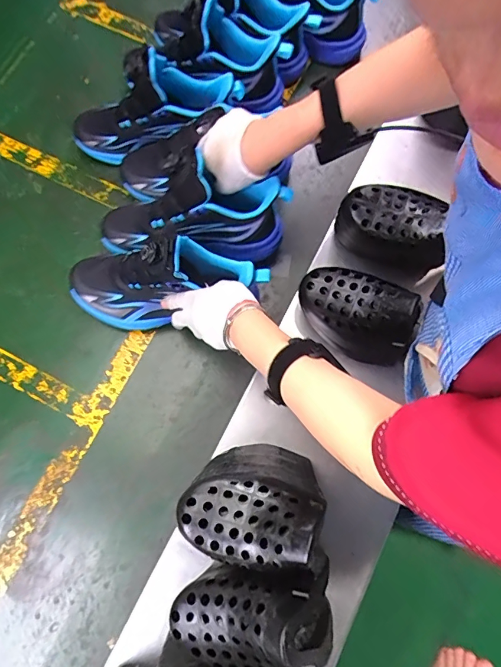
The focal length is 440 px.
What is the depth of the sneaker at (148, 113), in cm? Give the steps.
Edges: (85, 153), (231, 73)
True span parallel to the image plane: about 24.1 cm
Span in the image = sqrt((231 - 85)^2 + (153 - 73)^2) = 166 px
Depth = focal length * true span / span in the image = 440 * 24.1 / 166 = 63.9 cm
